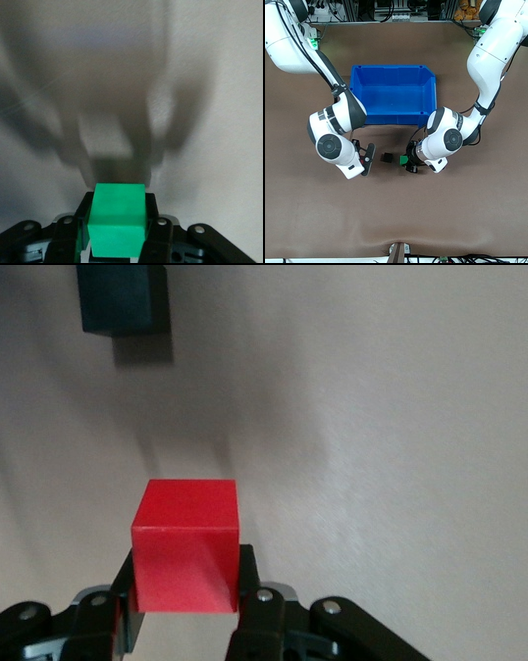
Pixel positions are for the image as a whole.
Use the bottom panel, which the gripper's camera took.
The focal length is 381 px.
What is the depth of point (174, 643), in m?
0.238
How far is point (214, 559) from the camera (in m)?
0.122
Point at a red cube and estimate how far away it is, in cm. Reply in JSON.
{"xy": [187, 544], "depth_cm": 12.1}
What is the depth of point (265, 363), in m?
0.204
